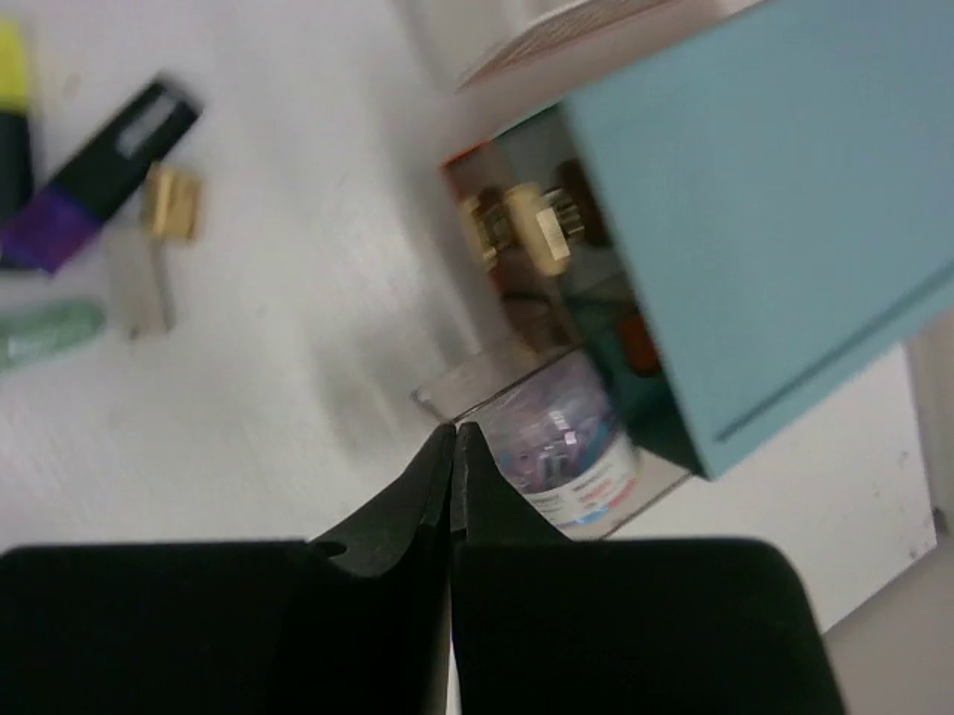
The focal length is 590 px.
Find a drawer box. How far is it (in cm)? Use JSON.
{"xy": [766, 163], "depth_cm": 23.0}
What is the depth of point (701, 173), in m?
0.220
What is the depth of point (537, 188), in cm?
24.2
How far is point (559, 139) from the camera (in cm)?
21.0
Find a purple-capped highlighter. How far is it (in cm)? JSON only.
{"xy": [67, 212], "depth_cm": 25.4}
